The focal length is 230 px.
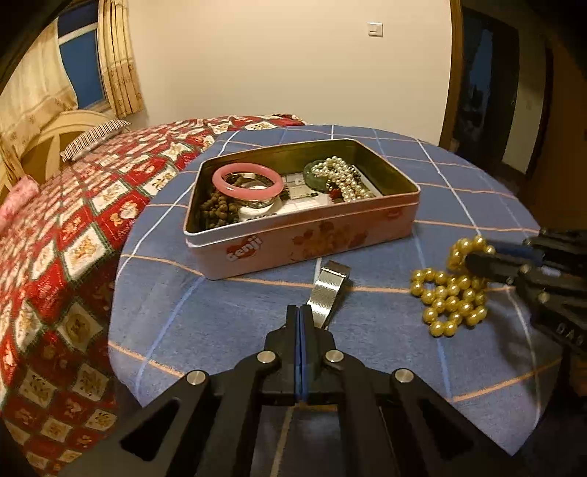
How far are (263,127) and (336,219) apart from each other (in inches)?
18.17

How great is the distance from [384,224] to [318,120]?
1.477 meters

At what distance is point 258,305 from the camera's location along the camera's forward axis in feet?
0.510

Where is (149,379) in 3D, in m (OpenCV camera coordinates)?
(-0.090, 0.078, 0.101)

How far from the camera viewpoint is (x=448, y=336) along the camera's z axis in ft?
0.409

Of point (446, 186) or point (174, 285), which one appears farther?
point (446, 186)

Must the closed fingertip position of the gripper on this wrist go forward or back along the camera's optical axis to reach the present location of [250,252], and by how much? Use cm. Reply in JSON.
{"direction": "forward", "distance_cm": 3.5}

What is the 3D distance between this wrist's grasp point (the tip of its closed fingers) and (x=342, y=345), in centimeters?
3.8

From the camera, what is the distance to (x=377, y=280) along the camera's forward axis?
6.60 inches

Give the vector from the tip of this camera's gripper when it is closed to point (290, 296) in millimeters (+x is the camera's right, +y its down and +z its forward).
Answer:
(-4, -3, 32)

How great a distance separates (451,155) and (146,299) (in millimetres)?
538

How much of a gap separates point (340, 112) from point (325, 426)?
1.555 meters

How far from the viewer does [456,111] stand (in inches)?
33.32

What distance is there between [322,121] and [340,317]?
1.538 metres

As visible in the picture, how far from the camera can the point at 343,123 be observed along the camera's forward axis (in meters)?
1.293

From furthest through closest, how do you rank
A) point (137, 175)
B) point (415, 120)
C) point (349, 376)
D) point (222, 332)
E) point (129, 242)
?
point (415, 120)
point (137, 175)
point (129, 242)
point (222, 332)
point (349, 376)

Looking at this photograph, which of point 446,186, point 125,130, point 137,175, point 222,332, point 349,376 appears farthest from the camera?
point 125,130

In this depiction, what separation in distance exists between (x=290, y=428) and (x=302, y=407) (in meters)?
0.013

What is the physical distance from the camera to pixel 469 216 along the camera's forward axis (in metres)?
0.220

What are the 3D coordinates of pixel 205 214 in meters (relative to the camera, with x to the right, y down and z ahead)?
(-0.088, -0.037, 0.204)

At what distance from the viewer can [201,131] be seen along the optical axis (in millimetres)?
487

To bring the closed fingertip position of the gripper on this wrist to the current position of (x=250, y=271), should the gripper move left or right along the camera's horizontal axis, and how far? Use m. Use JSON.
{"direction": "left", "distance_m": 0.036}

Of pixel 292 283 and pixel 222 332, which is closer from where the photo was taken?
pixel 222 332

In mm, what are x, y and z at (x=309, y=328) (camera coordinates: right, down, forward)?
(6, 35, 99)

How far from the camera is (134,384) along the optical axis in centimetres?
9.7

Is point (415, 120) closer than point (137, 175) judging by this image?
No

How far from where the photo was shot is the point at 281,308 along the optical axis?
0.154 meters
